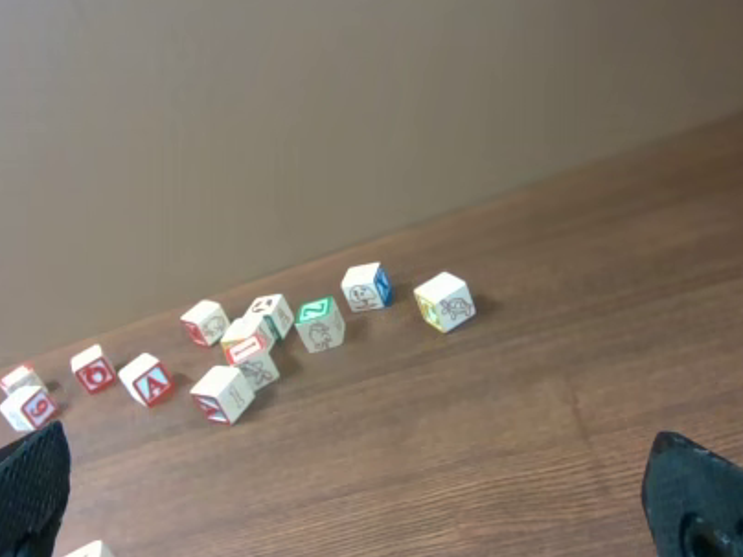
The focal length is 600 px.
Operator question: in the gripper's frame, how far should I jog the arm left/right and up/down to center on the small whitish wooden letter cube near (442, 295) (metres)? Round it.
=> right by 0.06 metres, down by 0.15 metres
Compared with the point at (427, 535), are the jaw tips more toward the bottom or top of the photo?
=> top
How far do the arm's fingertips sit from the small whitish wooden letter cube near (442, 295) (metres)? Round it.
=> 0.36 metres
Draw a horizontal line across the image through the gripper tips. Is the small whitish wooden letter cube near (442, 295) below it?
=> no
